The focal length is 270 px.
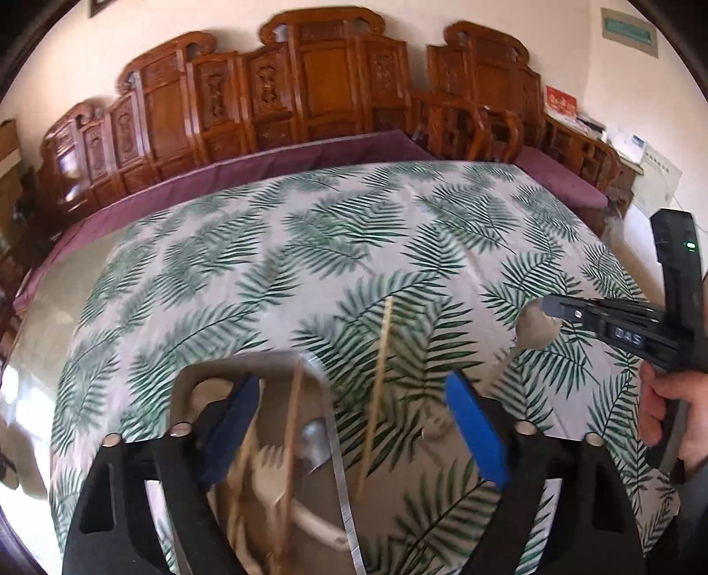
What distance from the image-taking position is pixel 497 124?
650 mm

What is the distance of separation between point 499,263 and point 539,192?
1.084ft

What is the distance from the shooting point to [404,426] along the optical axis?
0.651 feet

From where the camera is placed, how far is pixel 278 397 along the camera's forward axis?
8.35 inches

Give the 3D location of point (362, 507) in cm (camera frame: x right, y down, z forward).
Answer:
(0.7, 15.1, 15.8)

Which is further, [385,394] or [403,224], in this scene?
[403,224]

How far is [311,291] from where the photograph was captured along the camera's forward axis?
11.55 inches

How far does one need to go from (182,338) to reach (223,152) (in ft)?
3.296

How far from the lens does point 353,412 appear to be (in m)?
0.208

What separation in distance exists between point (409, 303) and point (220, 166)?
3.201ft

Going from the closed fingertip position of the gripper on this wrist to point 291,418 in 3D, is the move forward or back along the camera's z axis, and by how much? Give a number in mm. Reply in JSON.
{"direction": "forward", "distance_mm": 35}

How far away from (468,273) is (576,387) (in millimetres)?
186

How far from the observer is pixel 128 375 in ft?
0.732

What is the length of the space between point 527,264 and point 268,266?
0.341 metres

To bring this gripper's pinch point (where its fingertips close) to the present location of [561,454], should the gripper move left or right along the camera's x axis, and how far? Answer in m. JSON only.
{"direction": "right", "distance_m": 0.068}

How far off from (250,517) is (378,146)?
1.042 metres

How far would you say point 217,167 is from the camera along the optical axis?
865 mm

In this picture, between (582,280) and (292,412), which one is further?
(582,280)

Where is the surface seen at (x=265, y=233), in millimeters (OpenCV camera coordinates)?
(-127, -97, 368)

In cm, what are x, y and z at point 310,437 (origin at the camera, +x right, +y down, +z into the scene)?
(-3.4, 10.6, 19.2)

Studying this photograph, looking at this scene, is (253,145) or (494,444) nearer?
(494,444)

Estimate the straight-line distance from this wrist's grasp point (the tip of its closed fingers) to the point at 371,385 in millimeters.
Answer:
101

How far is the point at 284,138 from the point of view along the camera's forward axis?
0.945 m

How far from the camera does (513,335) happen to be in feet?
0.806

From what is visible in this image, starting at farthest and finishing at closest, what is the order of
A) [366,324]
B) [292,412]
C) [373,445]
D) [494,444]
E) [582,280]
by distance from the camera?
[582,280], [366,324], [373,445], [292,412], [494,444]

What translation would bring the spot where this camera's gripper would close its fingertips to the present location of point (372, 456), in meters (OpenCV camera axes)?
(0.015, 0.084, 0.053)

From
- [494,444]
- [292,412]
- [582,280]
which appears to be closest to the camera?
[494,444]
